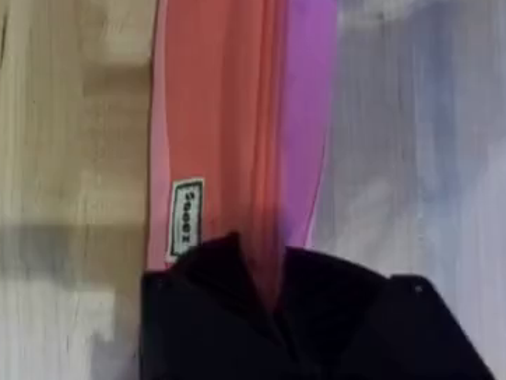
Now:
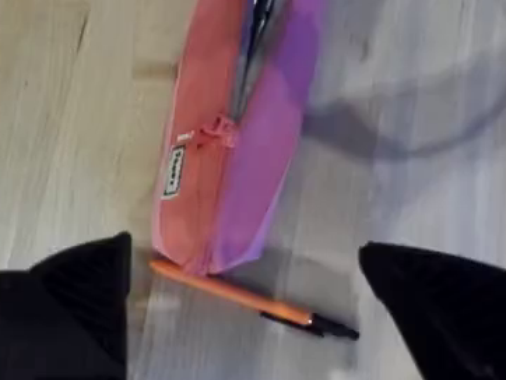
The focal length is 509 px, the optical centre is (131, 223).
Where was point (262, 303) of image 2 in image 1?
hidden
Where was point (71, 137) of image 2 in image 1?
[12, 186]
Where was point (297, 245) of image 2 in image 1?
hidden
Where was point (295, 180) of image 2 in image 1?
[323, 203]
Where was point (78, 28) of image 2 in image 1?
out of view
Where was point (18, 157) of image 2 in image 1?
out of view
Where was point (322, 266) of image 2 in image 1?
hidden
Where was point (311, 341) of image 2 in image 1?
out of view
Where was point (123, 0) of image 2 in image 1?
out of view
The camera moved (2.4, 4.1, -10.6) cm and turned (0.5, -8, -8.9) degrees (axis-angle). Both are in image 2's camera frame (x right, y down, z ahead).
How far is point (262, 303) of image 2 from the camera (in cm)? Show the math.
In image 1: hidden, so can't triangulate
Depth by eye ≈ 34.3 cm
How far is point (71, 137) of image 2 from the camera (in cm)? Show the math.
In image 1: (12, 186)
Lens distortion: small
With the camera's turn undone = (12, 186) rotated by (-0.5, 8, 8.9) degrees = (91, 179)
Shift in y = 179 − 137 = 42 px
Pixels from centre = 179 − 223 = -44 px
Depth = (focal length × move down − pixels from centre × move ahead) / shift = (509 × 4.1 − (-44) × (-10.6)) / 42 = (2086.9 − 466.4) / 42 = 1620.5 / 42 = 38.6 cm
